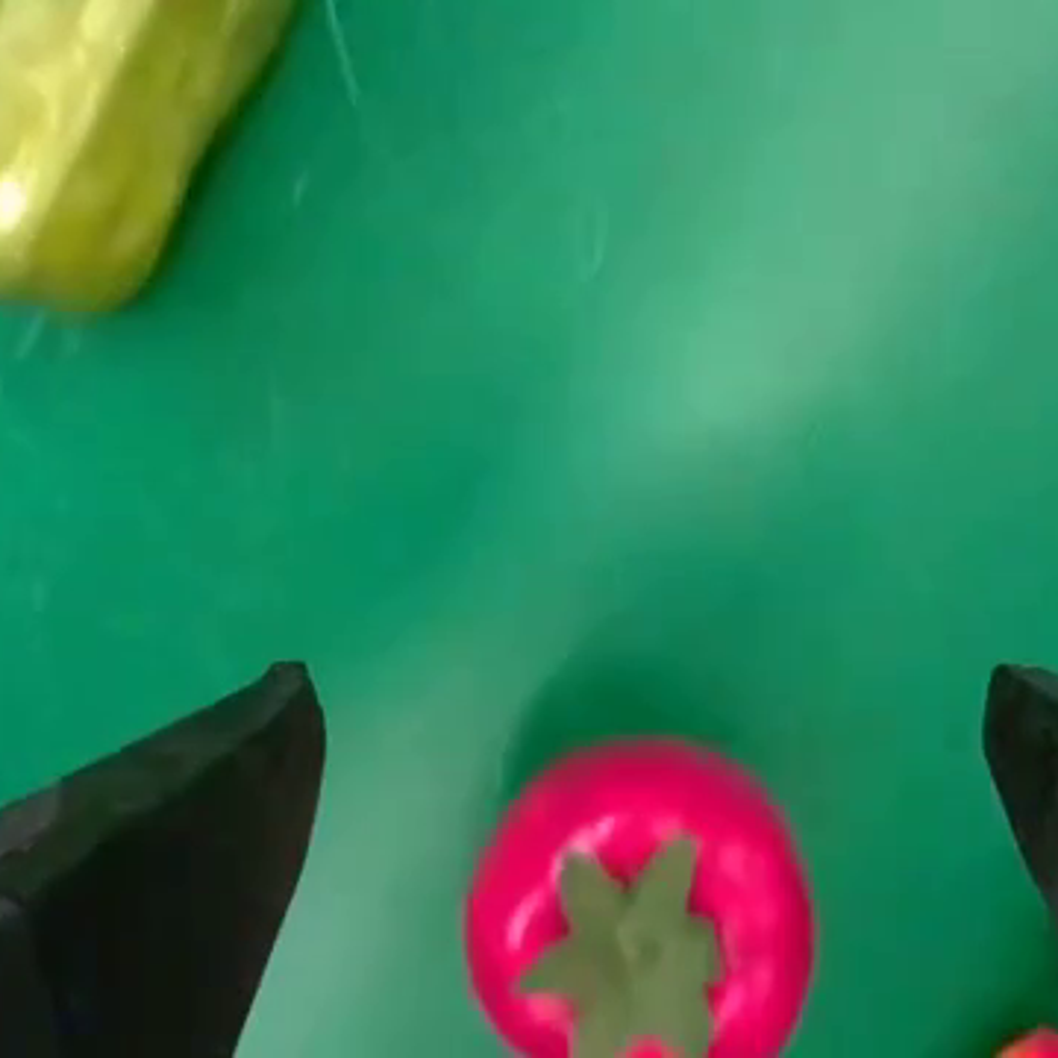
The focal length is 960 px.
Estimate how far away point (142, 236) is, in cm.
18.7
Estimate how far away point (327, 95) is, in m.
0.200
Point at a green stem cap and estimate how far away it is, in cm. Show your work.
Pixel: (639, 900)
Opposite edges: (551, 946), (718, 946)
Size in the image = 718 - 551 = 167 px
True size ≈ 2.9 cm
Distance from the camera = focal length * true size / size in the image = 960 * 2.9 / 167 = 16.7 cm
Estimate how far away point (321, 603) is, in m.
0.209
